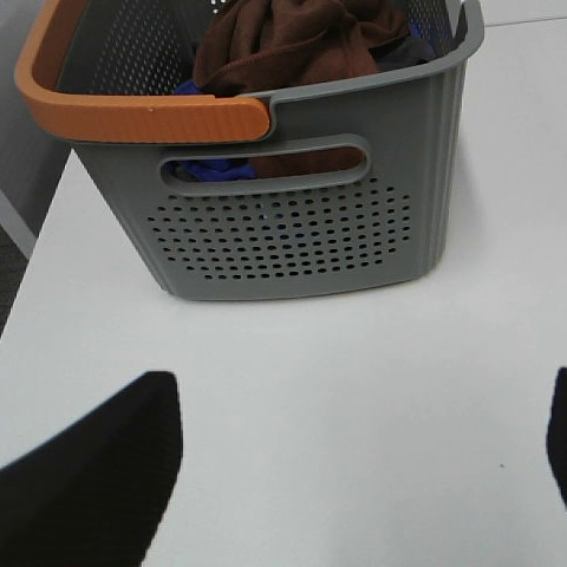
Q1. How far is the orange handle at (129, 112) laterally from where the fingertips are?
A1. left: 11.8 cm

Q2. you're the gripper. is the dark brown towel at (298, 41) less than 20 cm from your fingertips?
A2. no

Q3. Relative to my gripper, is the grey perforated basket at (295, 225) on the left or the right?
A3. left

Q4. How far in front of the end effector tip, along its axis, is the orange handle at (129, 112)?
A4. about 20.9 cm

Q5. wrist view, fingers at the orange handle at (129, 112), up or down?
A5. up

